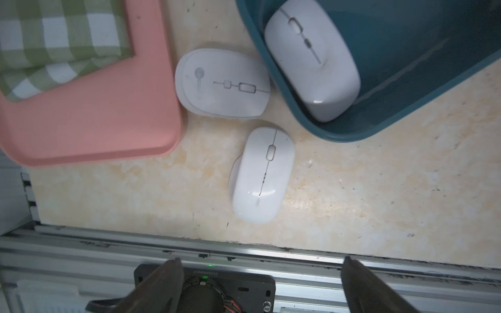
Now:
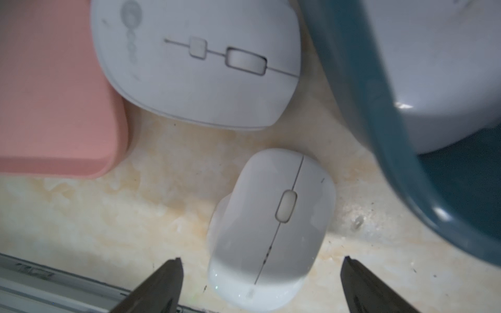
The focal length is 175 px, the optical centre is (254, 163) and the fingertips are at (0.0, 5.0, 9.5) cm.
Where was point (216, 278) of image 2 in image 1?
[237, 199]
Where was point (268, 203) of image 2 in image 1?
[261, 152]
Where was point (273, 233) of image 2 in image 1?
[266, 166]
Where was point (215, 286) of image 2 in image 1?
[237, 207]
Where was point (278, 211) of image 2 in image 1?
[267, 155]
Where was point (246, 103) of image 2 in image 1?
[248, 105]
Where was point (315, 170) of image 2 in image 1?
[283, 135]
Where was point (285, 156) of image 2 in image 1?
[268, 130]
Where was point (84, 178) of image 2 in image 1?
[154, 158]
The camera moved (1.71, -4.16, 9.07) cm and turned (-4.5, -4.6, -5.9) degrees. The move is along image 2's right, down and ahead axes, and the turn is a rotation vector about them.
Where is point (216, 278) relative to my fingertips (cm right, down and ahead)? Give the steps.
Match in image 1: (237, 199)
Lens distortion: small
Without the rotation = (237, 199) rotated by (4.5, 4.6, 5.9) degrees = (248, 184)
Shift in y = 184 − 278 = -94 px
Pixels from centre = 184 − 163 = 21 px
Depth = (focal length × move down − pixels from centre × move ahead) ÷ shift = (175 × (-4.16) − 21 × 9.07) ÷ (-94) = (-728 − 190.47) ÷ (-94) = -918.47 ÷ (-94) = 9.8 cm
Right of the camera ≈ -2.2 cm
Down from the camera ≈ 6.0 cm
Offset = (right, down, depth) − fingertips = (-2.2, 6.0, 9.8) − (0.0, 5.0, 9.5) = (-2.2, 1.0, 0.3) cm
Between the fingers? maybe
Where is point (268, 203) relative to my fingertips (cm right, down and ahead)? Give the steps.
Match in image 1: (261, 152)
Lens distortion: small
Without the rotation = (261, 152) rotated by (4.5, 4.6, 5.9) degrees = (277, 140)
Shift in y = 140 − 203 = -63 px
Pixels from centre = 140 − 163 = -23 px
Depth = (focal length × move down − pixels from centre × move ahead) ÷ shift = (175 × (-4.16) − (-23) × 9.07) ÷ (-63) = (-728 − (-208.61)) ÷ (-63) = -519.39 ÷ (-63) = 8.2 cm
Right of the camera = (x − centre x) × depth ÷ focal length = (268 − 254) × 8.2 ÷ 175 = 0.7 cm
Down from the camera = (y − centre y) × depth ÷ focal length = (203 − 163) × 8.2 ÷ 175 = 1.9 cm
Offset = (right, down, depth) − fingertips = (0.7, 1.9, 8.2) − (0.0, 5.0, 9.5) = (0.7, -3.1, -1.3) cm
Between the fingers? no
